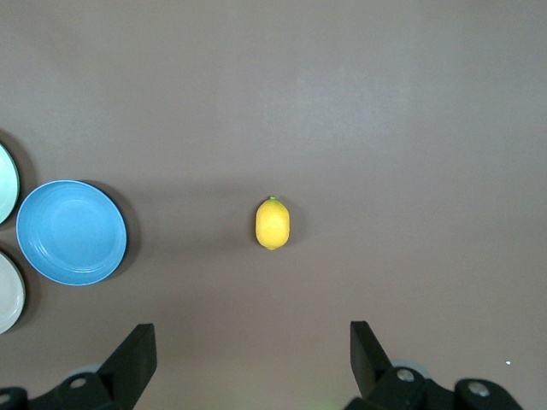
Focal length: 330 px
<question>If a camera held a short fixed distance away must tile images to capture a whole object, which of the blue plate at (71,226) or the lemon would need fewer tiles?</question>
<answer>the lemon</answer>
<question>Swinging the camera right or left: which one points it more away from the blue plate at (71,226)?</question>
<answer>right</answer>
